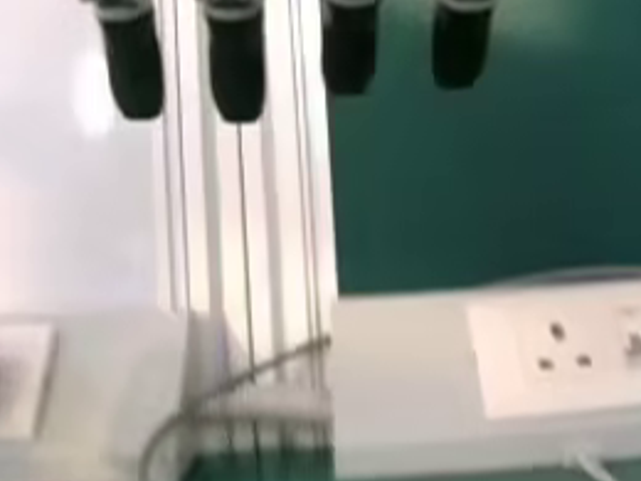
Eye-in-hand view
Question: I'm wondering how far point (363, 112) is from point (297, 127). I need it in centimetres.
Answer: 5 centimetres.

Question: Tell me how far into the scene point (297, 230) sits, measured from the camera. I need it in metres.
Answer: 0.62 metres.

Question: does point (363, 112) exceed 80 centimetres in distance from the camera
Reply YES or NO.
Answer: NO.

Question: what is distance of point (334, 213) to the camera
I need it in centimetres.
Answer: 62 centimetres.

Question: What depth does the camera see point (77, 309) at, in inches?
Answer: 25 inches.

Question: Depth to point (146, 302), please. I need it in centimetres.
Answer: 62 centimetres.

